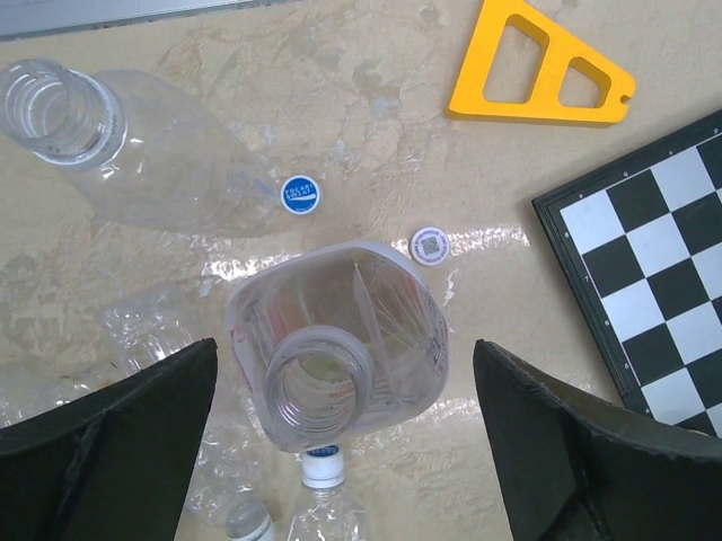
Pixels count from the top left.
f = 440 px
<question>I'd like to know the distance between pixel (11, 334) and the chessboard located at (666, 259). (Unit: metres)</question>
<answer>0.499m</answer>
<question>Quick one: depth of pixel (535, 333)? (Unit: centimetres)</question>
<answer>33.8cm</answer>
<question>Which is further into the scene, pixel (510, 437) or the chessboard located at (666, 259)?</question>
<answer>the chessboard located at (666, 259)</answer>
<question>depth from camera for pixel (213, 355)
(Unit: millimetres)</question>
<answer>144mm</answer>
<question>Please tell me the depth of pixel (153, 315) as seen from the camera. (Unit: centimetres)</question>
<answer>27.8cm</answer>
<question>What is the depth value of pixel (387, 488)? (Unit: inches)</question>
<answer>13.6in</answer>
